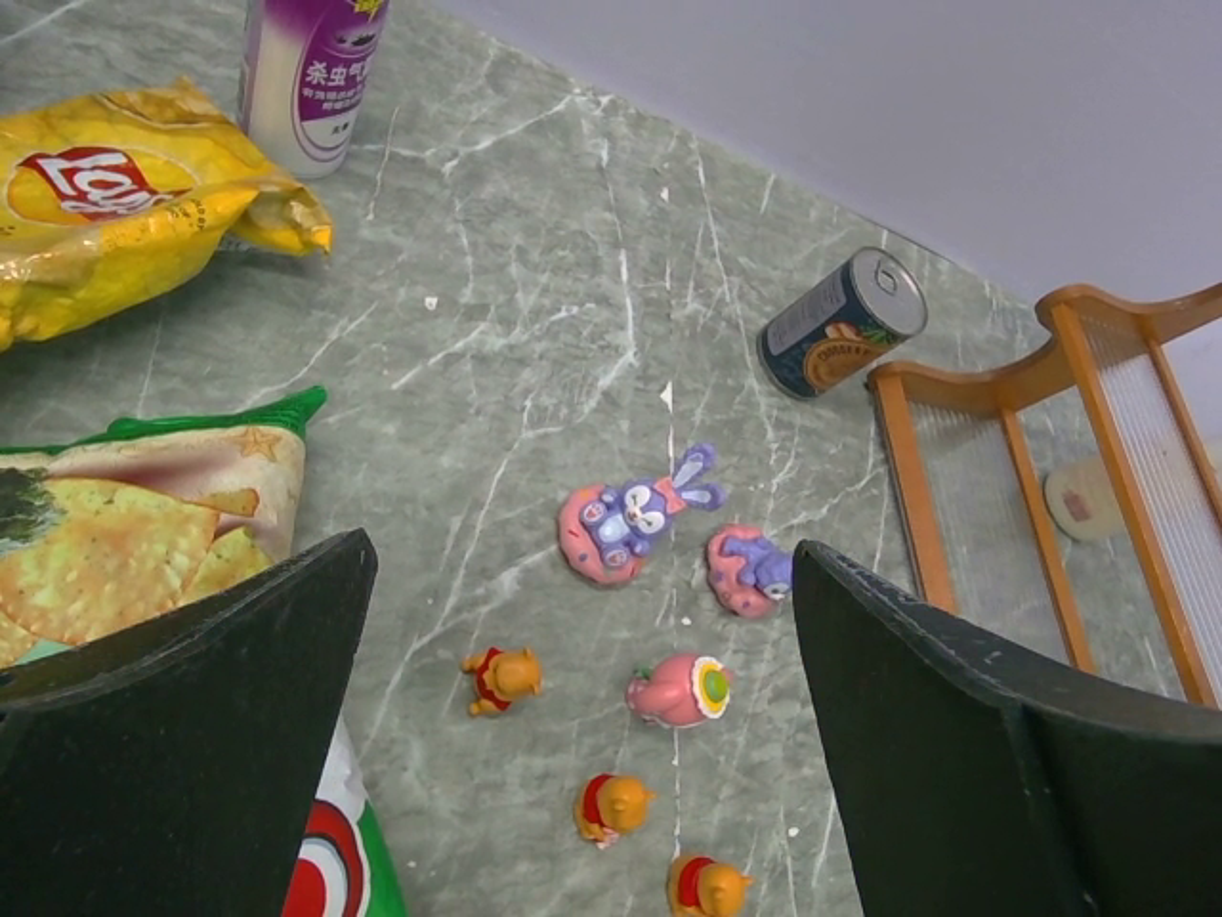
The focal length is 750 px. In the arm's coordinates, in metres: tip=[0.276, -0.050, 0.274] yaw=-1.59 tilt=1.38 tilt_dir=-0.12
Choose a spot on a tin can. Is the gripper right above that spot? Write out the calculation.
Tin can: at (867, 306)
Going straight down, the gripper lands at: (326, 717)
Offset right in the image ≈ 0.288 m
Offset up in the image ≈ 0.282 m
Image right, in the arm's axes = (cos(yaw), sin(yaw)) = (cos(-1.59), sin(-1.59)) = (-0.019, -1.000)
Image up, in the arm's axes = (-sin(yaw), cos(yaw)) = (1.000, -0.019)
Move = offset right × image right + offset up × image up = 0.288 × (-0.019, -1.000) + 0.282 × (1.000, -0.019) = (0.277, -0.293) m
New position = tip + move = (0.276, -0.050) + (0.277, -0.293) = (0.553, -0.343) m
Distance to move = √(0.277² + (-0.293)²) = 0.403 m
Lined up (within 0.02 m)? 0.403 ≥ 0.02, so no
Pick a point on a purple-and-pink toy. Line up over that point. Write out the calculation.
Purple-and-pink toy: at (613, 526)
Going straight down, the gripper lands at: (326, 717)
Offset right in the image ≈ 0.137 m
Offset up in the image ≈ 0.117 m
Image right, in the arm's axes = (cos(yaw), sin(yaw)) = (cos(-1.59), sin(-1.59)) = (-0.019, -1.000)
Image up, in the arm's axes = (-sin(yaw), cos(yaw)) = (1.000, -0.019)
Move = offset right × image right + offset up × image up = 0.137 × (-0.019, -1.000) + 0.117 × (1.000, -0.019) = (0.114, -0.139) m
New position = tip + move = (0.276, -0.050) + (0.114, -0.139) = (0.390, -0.189) m
Distance to move = √(0.114² + (-0.139)²) = 0.180 m
Lined up before moving (within 0.02 m)? 0.180 ≥ 0.02, so no
